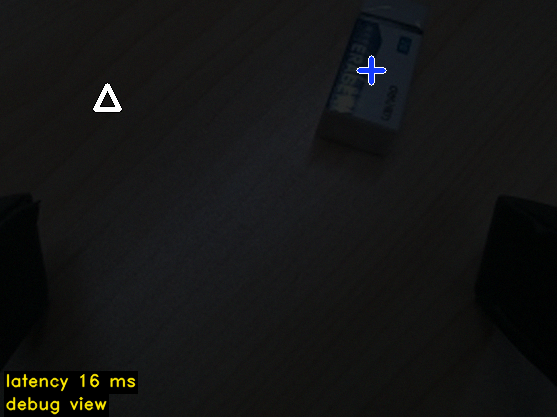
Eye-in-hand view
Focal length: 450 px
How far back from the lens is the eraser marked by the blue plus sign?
Depth: 10.9 cm.
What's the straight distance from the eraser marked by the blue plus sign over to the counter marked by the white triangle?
Around 6.7 cm.
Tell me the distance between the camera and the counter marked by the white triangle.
Around 11.2 cm.
